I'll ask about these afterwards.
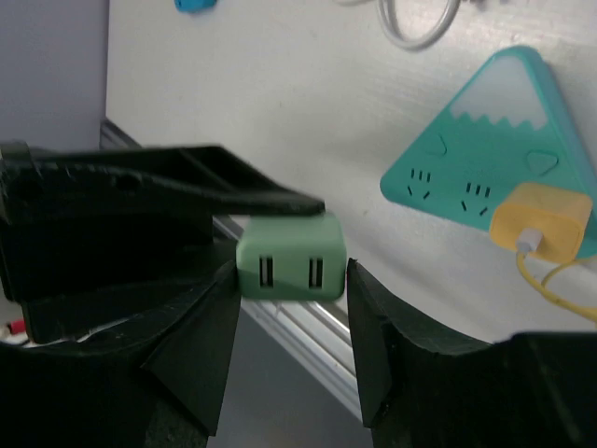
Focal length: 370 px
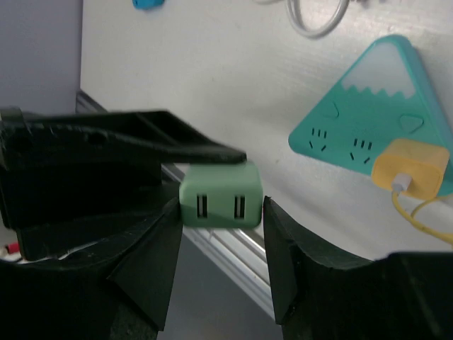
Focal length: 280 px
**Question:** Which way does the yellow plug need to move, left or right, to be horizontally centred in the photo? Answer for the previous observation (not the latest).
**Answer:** left

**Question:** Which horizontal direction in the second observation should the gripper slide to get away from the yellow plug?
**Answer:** left

